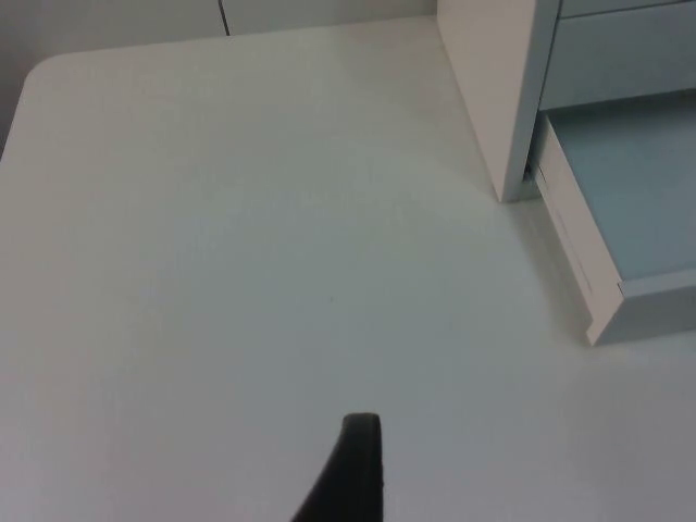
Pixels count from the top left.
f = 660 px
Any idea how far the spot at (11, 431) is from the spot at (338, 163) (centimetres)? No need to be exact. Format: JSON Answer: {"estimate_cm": 33}
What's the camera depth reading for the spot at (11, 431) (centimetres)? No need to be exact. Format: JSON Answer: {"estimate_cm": 47}
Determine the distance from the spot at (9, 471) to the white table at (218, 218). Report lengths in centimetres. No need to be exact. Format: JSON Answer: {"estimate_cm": 24}
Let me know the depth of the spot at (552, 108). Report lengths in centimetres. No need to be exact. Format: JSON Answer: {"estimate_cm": 48}
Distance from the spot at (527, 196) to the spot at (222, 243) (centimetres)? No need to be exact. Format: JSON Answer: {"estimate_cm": 26}
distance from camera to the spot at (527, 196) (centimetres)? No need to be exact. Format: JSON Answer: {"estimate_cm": 56}
